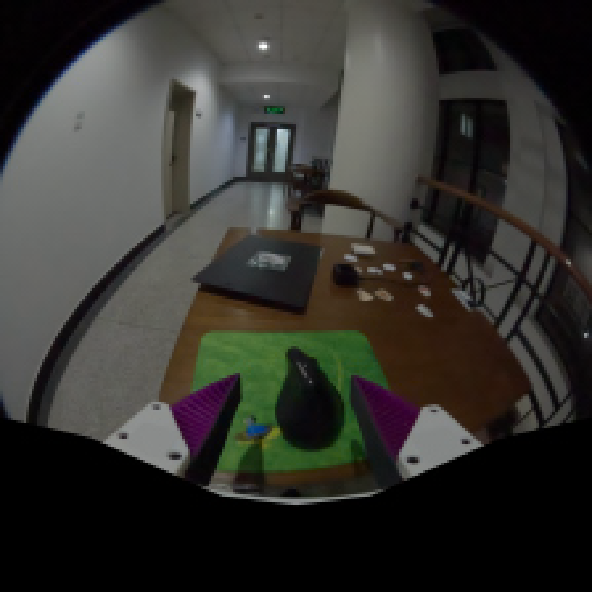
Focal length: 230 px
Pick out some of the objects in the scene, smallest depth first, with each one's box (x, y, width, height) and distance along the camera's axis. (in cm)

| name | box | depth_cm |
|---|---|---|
| small white piece | [103, 402, 87, 74] | 6.8 |
| small white piece | [396, 404, 85, 74] | 7.2 |
| green mouse pad | [193, 330, 195, 143] | 30.6 |
| small white piece | [357, 288, 16, 13] | 47.5 |
| small black box | [333, 264, 26, 21] | 48.1 |
| black laptop | [193, 235, 129, 77] | 48.3 |
| small white piece | [352, 243, 23, 13] | 64.3 |
| wooden chair | [285, 190, 119, 50] | 107.8 |

